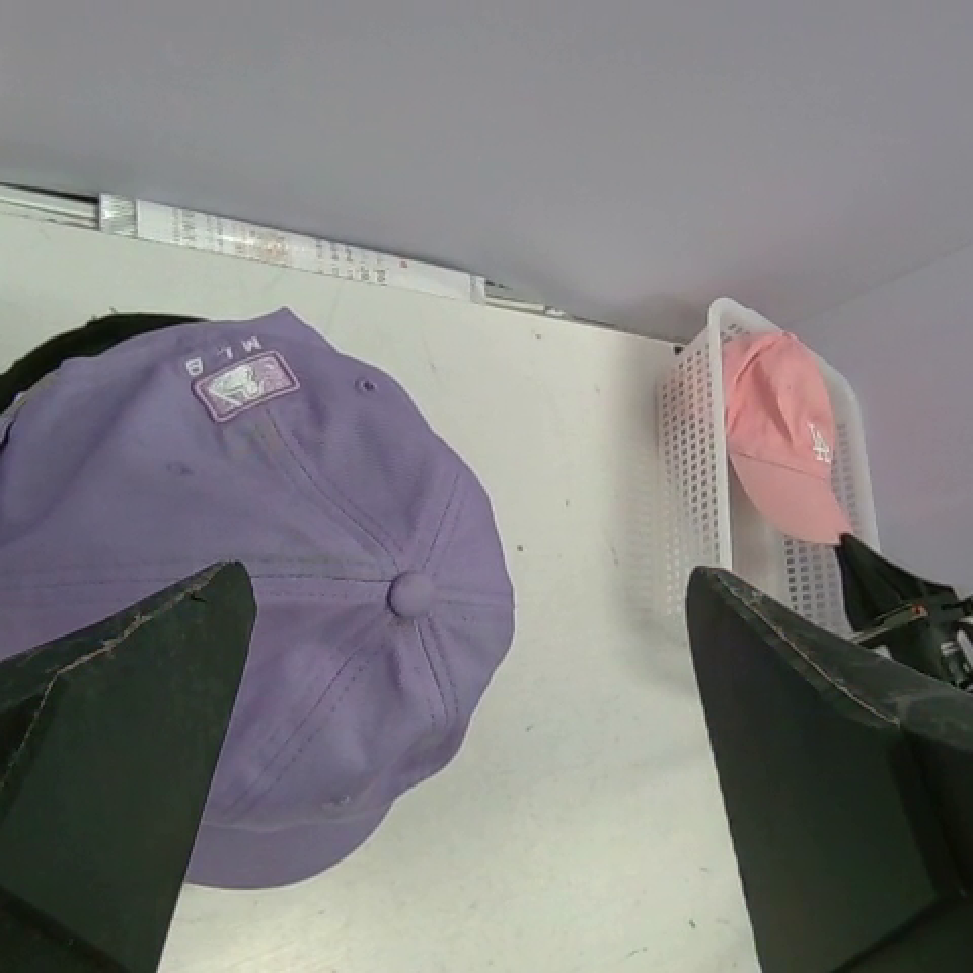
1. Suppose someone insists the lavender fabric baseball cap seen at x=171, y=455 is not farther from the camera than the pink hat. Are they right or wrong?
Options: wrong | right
right
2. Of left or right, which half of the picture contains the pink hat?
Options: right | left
right
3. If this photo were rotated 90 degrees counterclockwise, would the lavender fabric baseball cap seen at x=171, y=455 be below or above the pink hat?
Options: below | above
below
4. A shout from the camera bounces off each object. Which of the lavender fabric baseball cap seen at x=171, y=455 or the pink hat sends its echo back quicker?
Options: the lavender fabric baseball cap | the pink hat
the lavender fabric baseball cap
